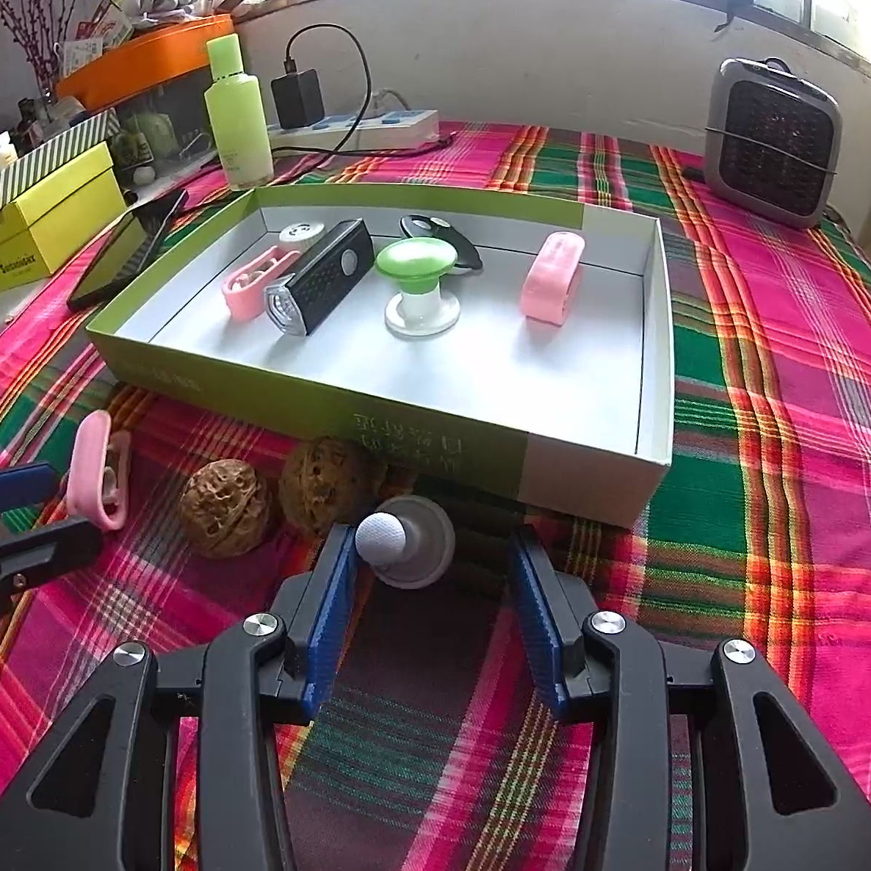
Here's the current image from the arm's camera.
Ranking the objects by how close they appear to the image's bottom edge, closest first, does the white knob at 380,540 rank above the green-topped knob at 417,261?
Yes

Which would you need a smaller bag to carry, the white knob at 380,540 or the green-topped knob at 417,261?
The white knob

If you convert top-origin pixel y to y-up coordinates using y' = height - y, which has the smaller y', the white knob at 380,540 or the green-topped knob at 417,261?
The white knob

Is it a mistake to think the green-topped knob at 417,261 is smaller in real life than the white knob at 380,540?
Yes

